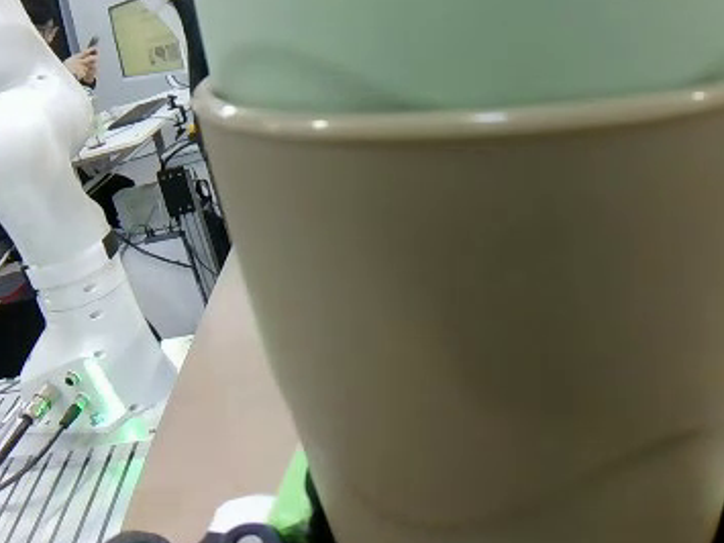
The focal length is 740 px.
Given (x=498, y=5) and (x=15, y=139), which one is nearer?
(x=498, y=5)

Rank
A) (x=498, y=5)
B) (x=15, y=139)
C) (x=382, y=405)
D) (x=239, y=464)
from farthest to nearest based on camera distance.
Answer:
(x=15, y=139) → (x=239, y=464) → (x=382, y=405) → (x=498, y=5)

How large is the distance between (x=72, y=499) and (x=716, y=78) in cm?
80.3

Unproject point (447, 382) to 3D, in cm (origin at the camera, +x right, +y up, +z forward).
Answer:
(0.9, -1.2, 7.6)

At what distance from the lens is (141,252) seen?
2.597 metres

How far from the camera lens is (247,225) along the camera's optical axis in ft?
0.265

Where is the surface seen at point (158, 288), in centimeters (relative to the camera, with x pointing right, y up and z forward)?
(-71.2, -6.7, 249.2)

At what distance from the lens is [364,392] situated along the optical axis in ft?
0.268

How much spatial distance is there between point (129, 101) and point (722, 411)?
4.126 metres

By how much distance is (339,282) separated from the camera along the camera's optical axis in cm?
7.4

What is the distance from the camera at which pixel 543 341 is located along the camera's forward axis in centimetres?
7.0

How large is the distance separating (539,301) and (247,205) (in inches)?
1.28

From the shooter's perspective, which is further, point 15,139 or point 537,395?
point 15,139

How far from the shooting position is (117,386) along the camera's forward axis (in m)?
0.834

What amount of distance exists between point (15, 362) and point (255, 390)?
6.348ft

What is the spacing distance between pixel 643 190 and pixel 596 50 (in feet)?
0.046

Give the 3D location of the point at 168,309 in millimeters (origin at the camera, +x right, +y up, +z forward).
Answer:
(-665, -134, 2452)

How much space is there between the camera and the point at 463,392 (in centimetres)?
7.6

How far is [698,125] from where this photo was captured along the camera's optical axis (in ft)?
0.204

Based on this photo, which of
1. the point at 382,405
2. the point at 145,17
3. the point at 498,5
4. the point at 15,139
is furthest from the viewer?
the point at 145,17

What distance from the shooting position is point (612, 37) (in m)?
0.059

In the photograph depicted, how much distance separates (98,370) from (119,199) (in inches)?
78.57

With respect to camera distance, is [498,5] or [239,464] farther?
[239,464]
